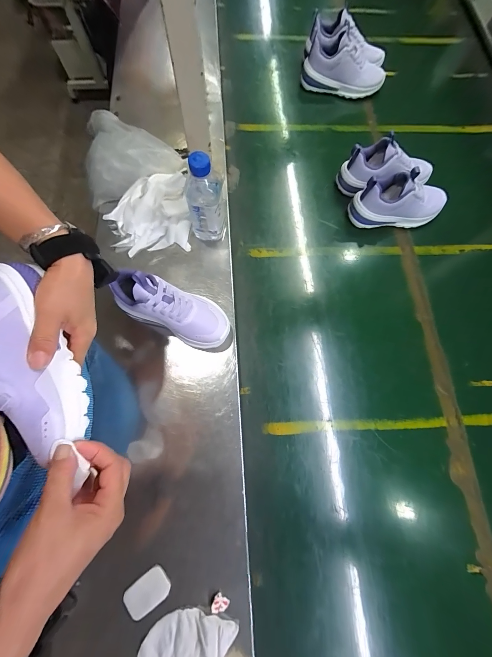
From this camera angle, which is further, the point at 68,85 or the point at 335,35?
the point at 68,85

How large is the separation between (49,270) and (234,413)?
12.55 inches

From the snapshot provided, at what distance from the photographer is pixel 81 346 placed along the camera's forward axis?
286 mm

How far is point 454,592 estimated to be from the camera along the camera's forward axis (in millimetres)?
402

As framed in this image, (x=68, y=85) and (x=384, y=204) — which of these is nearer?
(x=384, y=204)

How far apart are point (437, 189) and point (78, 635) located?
3.147 feet

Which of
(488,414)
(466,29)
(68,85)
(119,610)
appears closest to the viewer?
(119,610)

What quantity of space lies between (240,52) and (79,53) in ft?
3.908

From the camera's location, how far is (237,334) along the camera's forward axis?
501mm

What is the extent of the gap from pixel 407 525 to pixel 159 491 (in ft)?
1.297

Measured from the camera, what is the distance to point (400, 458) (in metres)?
0.453

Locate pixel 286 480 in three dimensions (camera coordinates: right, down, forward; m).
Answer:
(0.068, 0.257, 0.447)

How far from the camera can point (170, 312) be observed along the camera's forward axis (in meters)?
0.410

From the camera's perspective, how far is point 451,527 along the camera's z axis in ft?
1.409

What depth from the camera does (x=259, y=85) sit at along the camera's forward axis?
751mm

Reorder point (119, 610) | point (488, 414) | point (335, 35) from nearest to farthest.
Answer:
point (119, 610) → point (488, 414) → point (335, 35)

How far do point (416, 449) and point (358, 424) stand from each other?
0.343 ft

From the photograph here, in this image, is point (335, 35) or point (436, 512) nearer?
point (436, 512)

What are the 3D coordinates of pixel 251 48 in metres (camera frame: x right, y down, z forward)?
(0.015, -0.771, 0.731)

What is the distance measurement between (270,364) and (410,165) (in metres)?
0.513

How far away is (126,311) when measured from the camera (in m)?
0.453

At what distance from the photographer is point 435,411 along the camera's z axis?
18.79 inches

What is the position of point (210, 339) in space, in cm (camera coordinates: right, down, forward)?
(-5.9, 1.8, 43.3)
